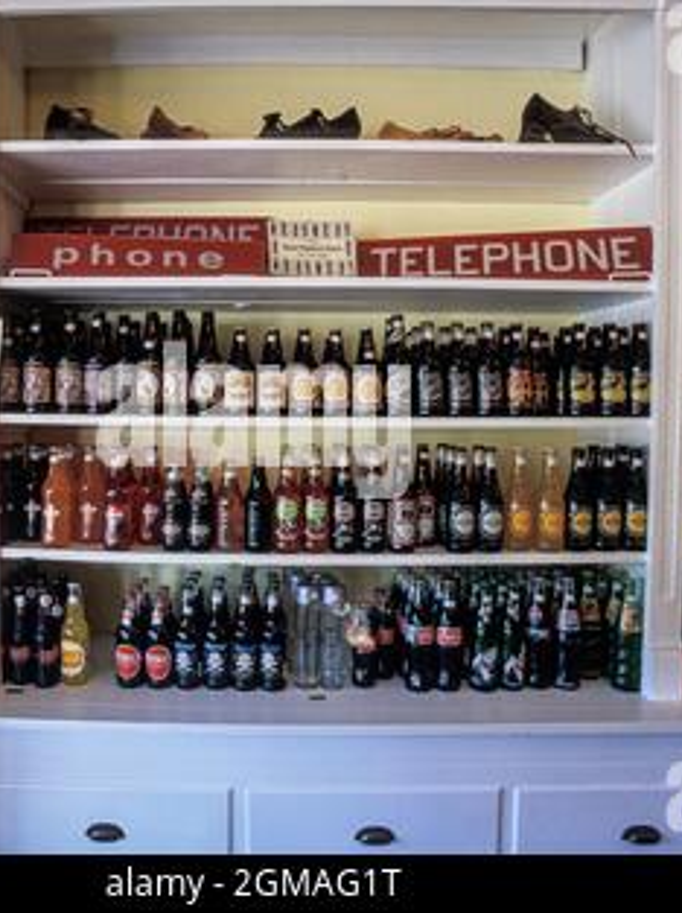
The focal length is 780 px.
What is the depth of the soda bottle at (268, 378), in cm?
172.0
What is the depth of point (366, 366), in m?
1.72
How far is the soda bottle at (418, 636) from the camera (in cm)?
175.5
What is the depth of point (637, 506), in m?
1.72
